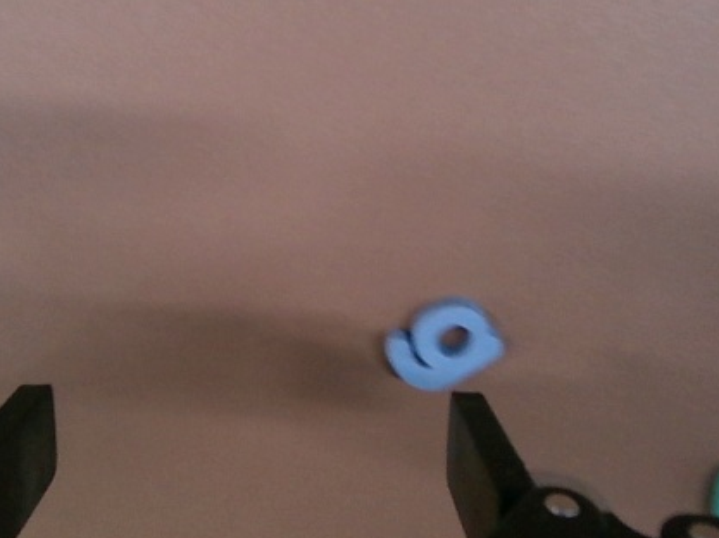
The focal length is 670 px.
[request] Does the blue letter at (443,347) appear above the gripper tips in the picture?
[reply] yes
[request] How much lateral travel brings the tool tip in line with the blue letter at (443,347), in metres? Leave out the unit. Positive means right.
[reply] 0.058
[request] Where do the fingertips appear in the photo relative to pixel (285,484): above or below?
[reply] above
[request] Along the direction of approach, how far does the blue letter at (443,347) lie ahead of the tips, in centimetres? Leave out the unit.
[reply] 5.1
